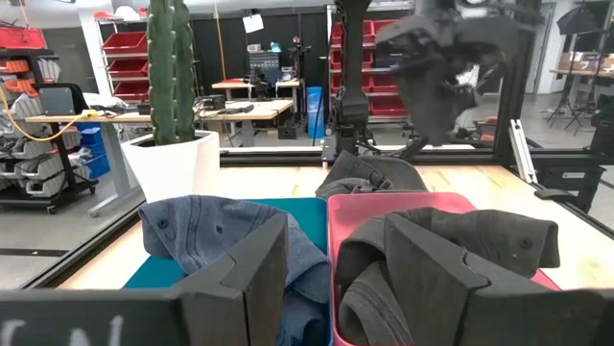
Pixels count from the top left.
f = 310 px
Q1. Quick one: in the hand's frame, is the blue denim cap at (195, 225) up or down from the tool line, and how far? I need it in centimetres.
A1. down by 9.1 cm

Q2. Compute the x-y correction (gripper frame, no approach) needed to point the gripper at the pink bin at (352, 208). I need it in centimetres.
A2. right by 4.8 cm, down by 13.1 cm

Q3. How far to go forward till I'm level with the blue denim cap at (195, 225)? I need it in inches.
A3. 6.6 in

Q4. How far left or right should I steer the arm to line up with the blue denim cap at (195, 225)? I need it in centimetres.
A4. left by 12.1 cm

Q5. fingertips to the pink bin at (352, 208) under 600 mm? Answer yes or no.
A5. yes

